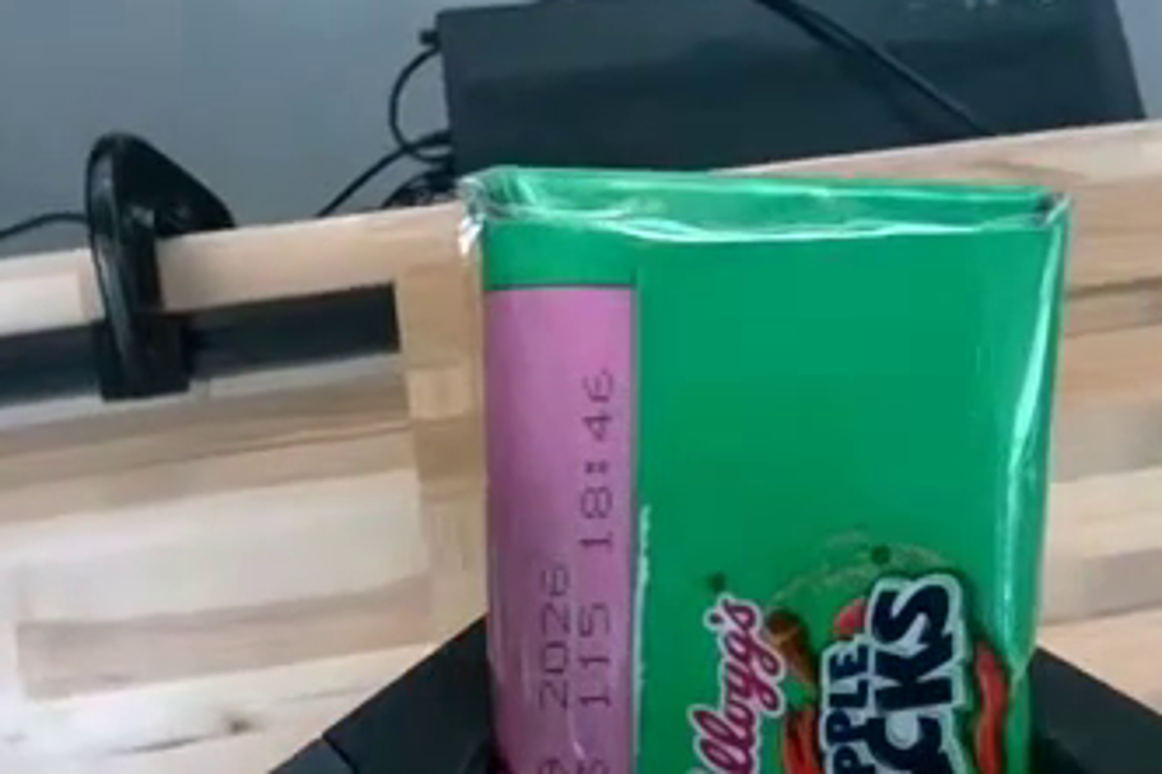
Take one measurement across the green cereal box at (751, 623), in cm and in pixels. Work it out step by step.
Physical size ~ 3.6 cm
Edges: (491, 623), (1034, 623)
Size in the image = 1034 - 491 = 543 px
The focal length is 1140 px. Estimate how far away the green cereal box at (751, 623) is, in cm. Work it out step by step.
Distance from the camera = focal length * physical size / size in the image = 1140 * 3.6 / 543 = 7.6 cm
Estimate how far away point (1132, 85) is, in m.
0.78
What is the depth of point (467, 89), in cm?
73.6
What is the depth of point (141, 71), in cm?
117.9
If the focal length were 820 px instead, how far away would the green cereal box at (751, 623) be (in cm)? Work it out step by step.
Distance from the camera = focal length * physical size / size in the image = 820 * 3.6 / 543 = 5.4 cm
